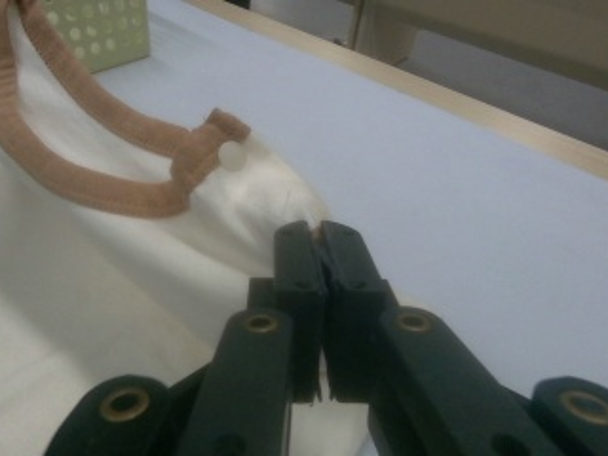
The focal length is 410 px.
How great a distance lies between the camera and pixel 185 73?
386 mm

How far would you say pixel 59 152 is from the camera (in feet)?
0.561

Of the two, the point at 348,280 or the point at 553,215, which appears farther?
the point at 553,215

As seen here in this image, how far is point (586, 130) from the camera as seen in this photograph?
1.922 meters

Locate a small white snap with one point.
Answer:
[230, 154]

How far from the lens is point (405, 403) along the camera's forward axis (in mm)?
58

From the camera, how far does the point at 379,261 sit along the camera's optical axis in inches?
9.57

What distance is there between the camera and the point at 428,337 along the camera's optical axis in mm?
65

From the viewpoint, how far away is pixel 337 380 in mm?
79

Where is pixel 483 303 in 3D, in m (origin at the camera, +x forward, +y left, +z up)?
(0.230, -0.097, -0.041)

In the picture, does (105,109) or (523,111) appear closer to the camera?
(105,109)

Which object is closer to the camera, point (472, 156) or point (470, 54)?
point (472, 156)

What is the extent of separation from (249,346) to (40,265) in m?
0.198

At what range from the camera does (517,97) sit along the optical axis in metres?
2.082

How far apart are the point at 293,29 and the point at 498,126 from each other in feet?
0.970

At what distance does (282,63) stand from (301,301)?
39.4 cm

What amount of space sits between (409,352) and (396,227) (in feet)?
0.687

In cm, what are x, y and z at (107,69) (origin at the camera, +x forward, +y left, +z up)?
(37.4, 18.4, 14.9)
